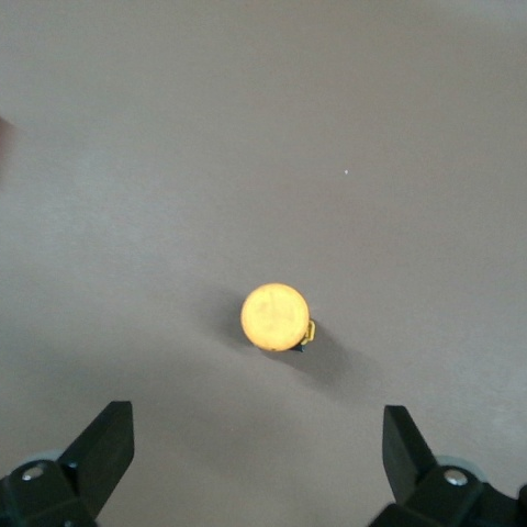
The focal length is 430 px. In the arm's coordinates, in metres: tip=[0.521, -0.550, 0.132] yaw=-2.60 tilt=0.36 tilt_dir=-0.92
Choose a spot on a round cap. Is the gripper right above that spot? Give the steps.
Round cap: pixel (276, 312)
Spot straight below the gripper: (279, 410)
Gap right in the image ≈ 0.004 m
Gap up in the image ≈ 0.053 m
Image right, in the arm's axes = (cos(yaw), sin(yaw)) = (cos(-2.60), sin(-2.60)) = (-0.857, -0.516)
Image up, in the arm's axes = (-sin(yaw), cos(yaw)) = (0.516, -0.857)
Move = gap right × image right + gap up × image up = 0.004 × (-0.857, -0.516) + 0.053 × (0.516, -0.857) = (0.024, -0.047) m
New position = tip + move = (0.521, -0.550) + (0.024, -0.047) = (0.545, -0.597) m
Distance to move = √(0.024² + (-0.047)²) = 0.053 m
Lined up (within 0.02 m)? 0.053 ≥ 0.02, so no
